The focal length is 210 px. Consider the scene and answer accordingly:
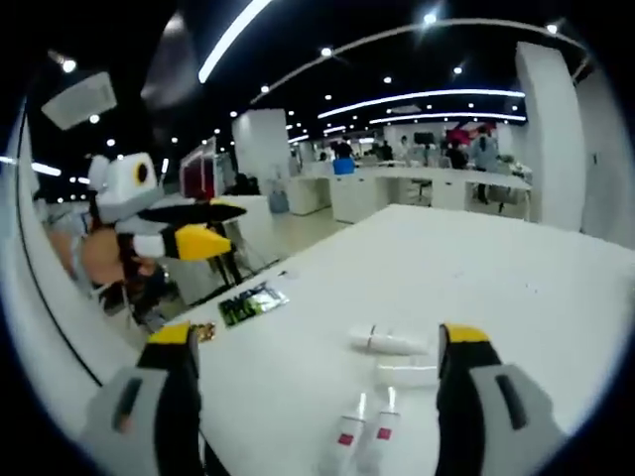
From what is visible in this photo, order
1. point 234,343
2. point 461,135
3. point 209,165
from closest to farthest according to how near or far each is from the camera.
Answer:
point 234,343 < point 209,165 < point 461,135

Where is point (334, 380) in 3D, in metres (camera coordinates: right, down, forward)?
(0.024, 0.214, 0.253)

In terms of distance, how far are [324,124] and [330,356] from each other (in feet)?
19.510

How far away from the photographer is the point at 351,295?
446mm

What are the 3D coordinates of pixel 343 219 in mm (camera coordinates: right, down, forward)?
(380, -249, 3162)

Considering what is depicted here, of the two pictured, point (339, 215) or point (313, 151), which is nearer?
point (339, 215)

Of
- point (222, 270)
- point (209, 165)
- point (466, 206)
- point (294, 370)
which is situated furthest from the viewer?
point (466, 206)

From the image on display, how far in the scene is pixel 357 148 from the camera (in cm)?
542.1

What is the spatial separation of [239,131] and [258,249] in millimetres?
3590

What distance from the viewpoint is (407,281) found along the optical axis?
45.3cm

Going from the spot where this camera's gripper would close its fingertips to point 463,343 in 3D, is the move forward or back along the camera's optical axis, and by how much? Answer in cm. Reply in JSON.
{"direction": "back", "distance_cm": 6.0}

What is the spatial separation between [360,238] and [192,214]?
60.5cm

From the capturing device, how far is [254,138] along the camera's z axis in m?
4.102

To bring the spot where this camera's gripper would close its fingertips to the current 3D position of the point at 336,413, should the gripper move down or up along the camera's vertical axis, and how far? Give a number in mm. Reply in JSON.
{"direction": "down", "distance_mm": 179}

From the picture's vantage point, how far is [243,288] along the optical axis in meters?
0.531

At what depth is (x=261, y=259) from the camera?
214.9cm

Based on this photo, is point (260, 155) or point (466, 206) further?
point (260, 155)

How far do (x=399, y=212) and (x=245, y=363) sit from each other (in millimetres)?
891

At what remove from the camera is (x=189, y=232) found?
0.520 feet

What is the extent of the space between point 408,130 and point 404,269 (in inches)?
248.08

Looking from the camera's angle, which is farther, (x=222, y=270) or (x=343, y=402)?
(x=222, y=270)

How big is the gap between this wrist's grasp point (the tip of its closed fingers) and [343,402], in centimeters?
19.3

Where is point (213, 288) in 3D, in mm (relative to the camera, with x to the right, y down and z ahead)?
(-1015, 505, 1783)

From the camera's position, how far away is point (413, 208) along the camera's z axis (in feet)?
3.212

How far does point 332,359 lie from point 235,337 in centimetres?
20.2

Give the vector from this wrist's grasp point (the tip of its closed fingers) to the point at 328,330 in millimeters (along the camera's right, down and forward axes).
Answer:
(7, 120, 229)

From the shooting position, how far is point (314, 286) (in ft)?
1.658
